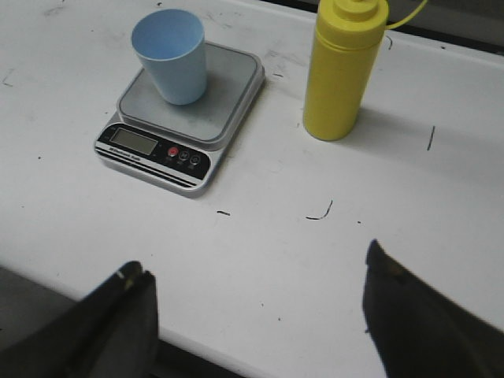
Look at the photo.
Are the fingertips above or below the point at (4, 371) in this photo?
Above
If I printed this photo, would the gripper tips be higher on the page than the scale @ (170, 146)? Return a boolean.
False
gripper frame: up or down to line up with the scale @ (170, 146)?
down
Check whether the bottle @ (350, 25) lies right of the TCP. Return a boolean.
True
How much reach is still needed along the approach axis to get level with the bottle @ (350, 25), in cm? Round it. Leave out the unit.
26
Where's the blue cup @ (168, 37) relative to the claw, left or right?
left
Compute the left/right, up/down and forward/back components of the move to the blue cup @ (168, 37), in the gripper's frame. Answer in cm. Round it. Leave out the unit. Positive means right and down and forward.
-10, -7, 36
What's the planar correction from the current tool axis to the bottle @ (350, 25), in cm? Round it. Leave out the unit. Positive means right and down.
8, -8
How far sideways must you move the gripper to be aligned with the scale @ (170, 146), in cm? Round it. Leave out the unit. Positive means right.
-10
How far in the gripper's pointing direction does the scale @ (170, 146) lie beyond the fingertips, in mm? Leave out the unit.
339
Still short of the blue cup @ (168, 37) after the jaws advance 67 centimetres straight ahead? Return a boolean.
False
